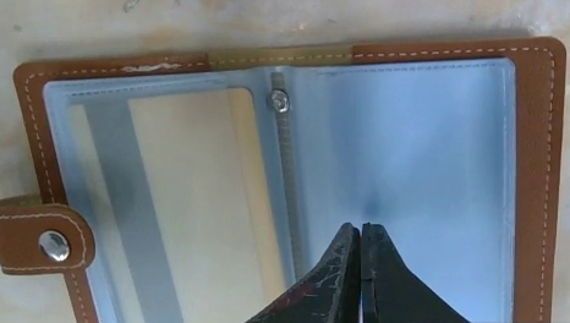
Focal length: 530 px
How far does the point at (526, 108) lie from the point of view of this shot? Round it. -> I'd say 6 inches.
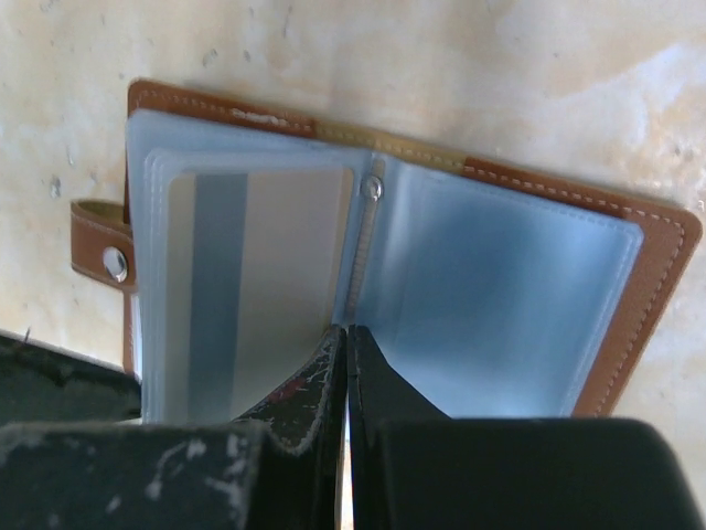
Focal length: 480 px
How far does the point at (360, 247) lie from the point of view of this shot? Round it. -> I'd say 6 inches.
